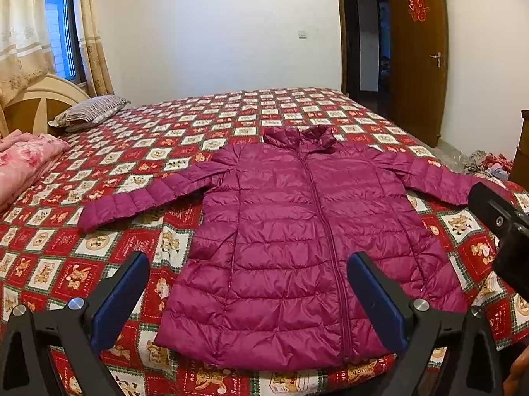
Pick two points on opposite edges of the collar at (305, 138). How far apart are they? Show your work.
Real size ≈ 19.7 cm
Endpoints: (264, 141), (335, 137)
Size in pixels = sqrt((335 - 264)^2 + (141 - 137)^2) = 71 px
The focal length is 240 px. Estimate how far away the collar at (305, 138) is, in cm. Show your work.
Distance = focal length * real size / size in pixels = 240 * 19.7 / 71 = 66.6 cm
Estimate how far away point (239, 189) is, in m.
0.485
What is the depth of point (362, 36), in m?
3.304
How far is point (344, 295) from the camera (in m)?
0.262
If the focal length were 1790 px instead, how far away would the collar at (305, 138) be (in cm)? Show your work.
Distance = focal length * real size / size in pixels = 1790 * 19.7 / 71 = 496.7 cm
